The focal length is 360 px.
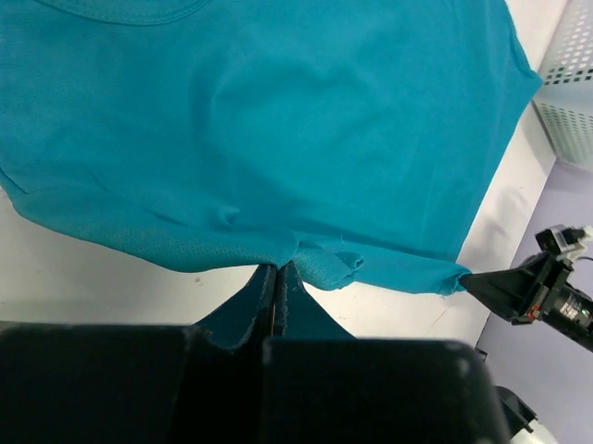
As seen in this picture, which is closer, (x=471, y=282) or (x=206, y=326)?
(x=206, y=326)

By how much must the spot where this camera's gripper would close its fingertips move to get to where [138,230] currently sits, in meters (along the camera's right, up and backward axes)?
(-0.088, 0.014, -0.066)

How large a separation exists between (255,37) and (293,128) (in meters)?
0.07

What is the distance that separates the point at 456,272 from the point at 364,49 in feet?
1.05

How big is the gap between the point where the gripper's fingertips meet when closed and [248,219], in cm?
14.0

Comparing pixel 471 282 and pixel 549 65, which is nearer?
pixel 471 282

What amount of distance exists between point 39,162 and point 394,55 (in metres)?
0.30

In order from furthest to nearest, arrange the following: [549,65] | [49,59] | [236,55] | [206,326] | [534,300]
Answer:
[549,65], [534,300], [236,55], [49,59], [206,326]

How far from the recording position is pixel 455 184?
48.3cm

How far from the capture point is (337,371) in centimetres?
3.1

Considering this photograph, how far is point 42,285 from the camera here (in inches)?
8.20

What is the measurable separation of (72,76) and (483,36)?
0.44 m

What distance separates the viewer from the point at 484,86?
0.46 metres

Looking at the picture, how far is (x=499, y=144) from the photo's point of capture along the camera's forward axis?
21.09 inches

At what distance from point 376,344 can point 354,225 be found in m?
0.34

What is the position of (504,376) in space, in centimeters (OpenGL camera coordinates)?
(46.0, -33.6, -78.8)

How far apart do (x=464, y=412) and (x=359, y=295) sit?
0.40 meters

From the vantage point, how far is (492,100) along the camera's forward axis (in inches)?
19.05

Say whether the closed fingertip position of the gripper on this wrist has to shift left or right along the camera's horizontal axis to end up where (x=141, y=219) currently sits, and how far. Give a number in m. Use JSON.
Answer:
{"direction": "left", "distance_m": 0.088}

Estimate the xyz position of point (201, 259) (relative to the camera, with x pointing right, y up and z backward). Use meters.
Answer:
(-0.050, -0.019, -0.195)

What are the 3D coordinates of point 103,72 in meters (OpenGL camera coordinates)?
(-0.104, 0.082, -0.194)

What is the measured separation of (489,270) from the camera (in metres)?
0.68

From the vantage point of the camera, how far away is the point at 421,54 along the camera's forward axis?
1.207 ft

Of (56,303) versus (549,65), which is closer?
(56,303)

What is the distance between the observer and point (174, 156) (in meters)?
0.23

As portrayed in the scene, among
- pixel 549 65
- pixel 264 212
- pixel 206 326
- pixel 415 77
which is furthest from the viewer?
pixel 549 65

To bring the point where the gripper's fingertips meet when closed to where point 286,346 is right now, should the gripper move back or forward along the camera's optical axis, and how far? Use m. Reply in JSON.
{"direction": "back", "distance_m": 0.117}
